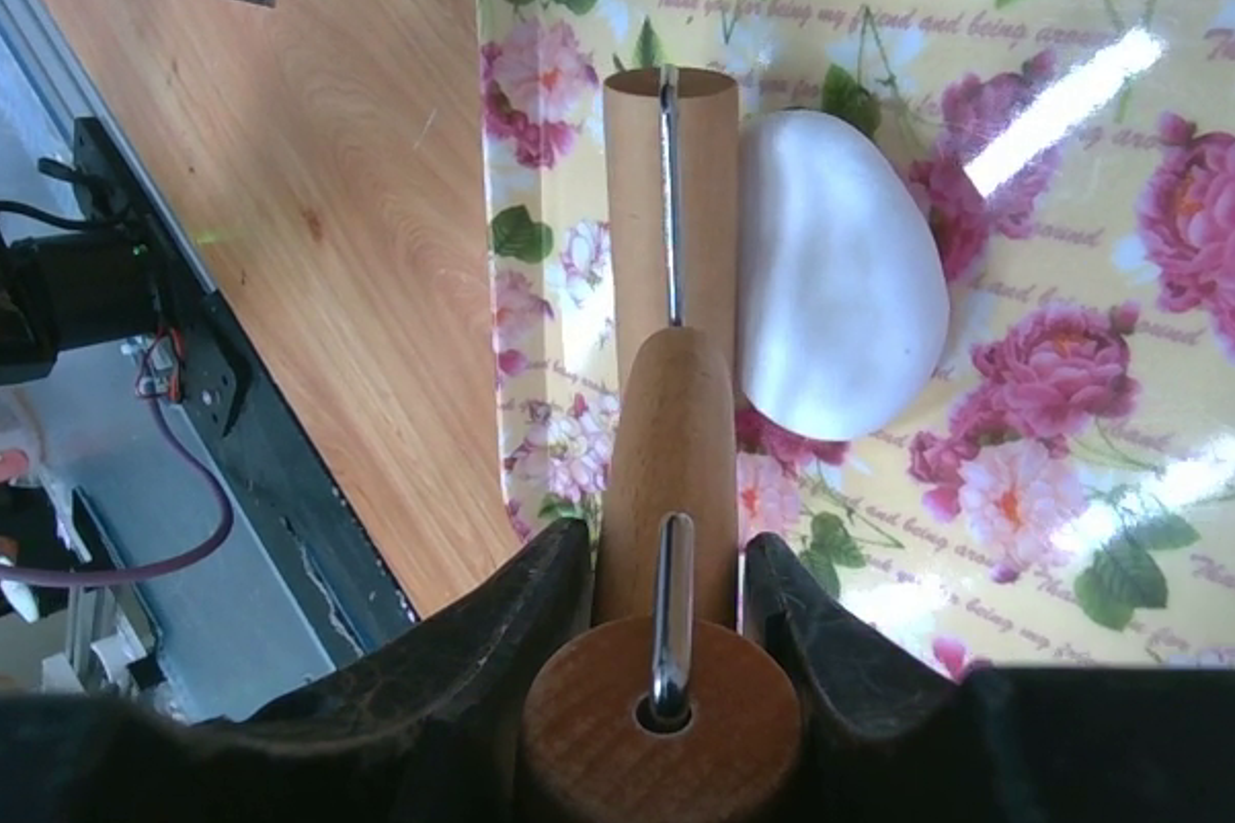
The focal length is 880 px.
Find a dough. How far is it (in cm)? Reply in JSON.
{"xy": [846, 302], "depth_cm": 19.6}
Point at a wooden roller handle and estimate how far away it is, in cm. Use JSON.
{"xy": [669, 477], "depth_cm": 14.0}
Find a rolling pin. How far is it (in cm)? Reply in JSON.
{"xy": [657, 739], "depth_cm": 8.3}
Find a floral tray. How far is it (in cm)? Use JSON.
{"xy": [1225, 462], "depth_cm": 17.6}
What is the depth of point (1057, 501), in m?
0.201
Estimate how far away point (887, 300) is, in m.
0.192
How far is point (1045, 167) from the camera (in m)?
0.181
